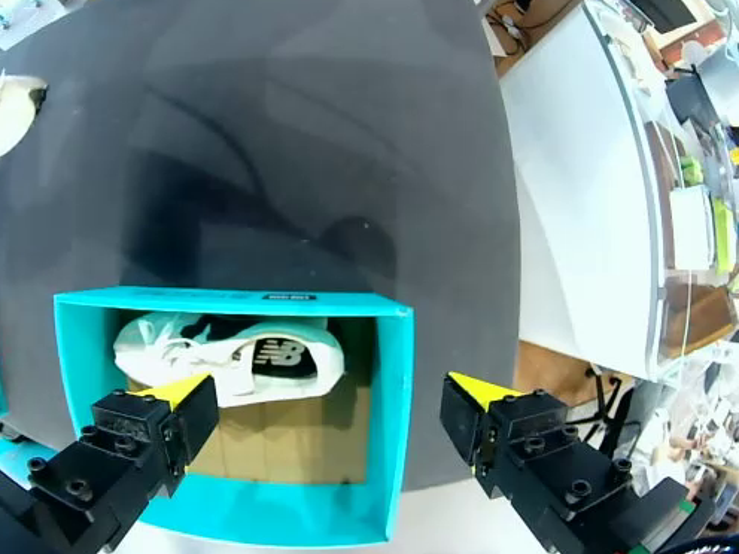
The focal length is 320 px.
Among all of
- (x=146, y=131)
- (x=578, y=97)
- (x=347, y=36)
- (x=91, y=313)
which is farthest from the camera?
(x=578, y=97)

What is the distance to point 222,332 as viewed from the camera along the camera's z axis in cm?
30.3

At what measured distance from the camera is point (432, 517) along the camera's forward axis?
17.67 inches

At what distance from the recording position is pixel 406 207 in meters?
0.419

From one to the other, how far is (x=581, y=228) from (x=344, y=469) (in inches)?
36.64

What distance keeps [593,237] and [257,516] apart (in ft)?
3.435

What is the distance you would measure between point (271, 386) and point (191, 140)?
13.49 inches

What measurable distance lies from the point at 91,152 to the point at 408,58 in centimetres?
53.6

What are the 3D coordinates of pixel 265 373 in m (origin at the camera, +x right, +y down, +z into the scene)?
(-0.117, 0.112, 0.338)

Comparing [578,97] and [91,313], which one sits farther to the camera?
[578,97]

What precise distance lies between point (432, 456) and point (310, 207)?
421 mm

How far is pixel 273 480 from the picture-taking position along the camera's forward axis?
38.4 cm

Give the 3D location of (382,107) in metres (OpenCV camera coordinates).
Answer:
(0.024, -0.242, 0.409)

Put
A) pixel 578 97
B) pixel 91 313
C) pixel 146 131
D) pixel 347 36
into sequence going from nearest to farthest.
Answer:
1. pixel 91 313
2. pixel 146 131
3. pixel 347 36
4. pixel 578 97

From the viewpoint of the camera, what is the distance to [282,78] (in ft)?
1.242

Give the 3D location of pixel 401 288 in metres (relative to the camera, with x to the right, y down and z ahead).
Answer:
(0.043, 0.015, 0.420)

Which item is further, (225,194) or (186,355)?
(225,194)

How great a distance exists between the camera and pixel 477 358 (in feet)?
1.469

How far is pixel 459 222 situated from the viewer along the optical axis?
435mm

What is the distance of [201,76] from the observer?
0.353m

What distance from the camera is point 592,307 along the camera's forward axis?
2.627 feet

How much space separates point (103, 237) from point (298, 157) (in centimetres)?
31.4
